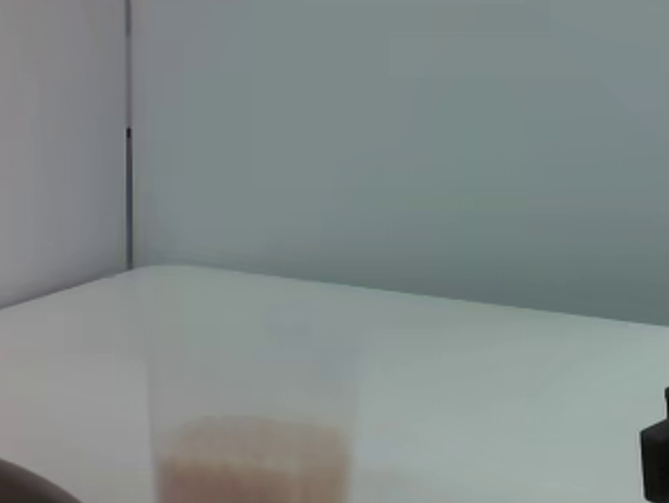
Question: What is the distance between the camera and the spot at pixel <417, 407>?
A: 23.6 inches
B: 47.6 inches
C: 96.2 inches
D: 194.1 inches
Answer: A

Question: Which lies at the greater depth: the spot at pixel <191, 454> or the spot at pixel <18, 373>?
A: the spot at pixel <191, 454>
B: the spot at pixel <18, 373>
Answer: B

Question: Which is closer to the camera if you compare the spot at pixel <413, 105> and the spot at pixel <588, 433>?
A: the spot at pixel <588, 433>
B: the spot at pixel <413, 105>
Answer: A

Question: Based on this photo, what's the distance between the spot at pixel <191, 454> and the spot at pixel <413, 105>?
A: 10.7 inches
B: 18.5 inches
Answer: B

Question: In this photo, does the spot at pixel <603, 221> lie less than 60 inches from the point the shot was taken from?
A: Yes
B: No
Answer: A

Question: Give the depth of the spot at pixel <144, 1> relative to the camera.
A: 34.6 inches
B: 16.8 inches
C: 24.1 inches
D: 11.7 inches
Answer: A

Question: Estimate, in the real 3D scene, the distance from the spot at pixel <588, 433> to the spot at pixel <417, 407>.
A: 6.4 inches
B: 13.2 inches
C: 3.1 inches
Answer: C

